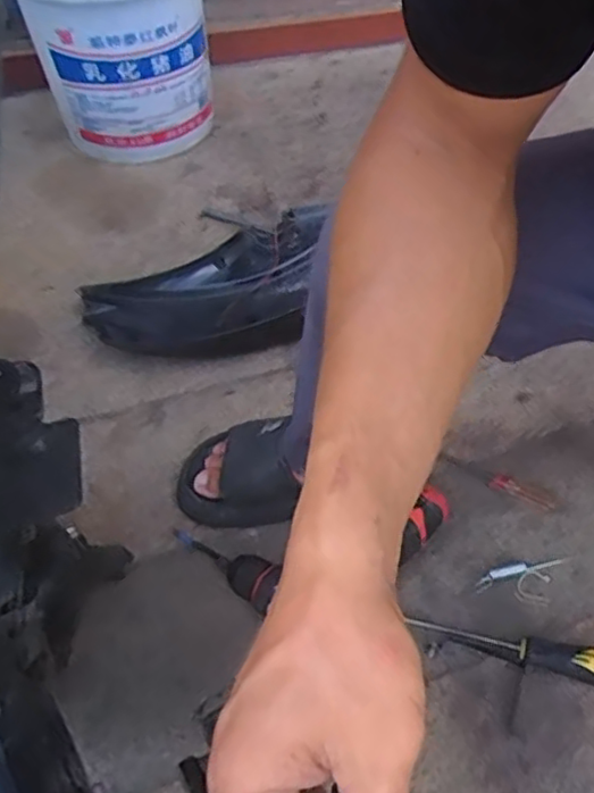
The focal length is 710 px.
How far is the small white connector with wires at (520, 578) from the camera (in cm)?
72.3
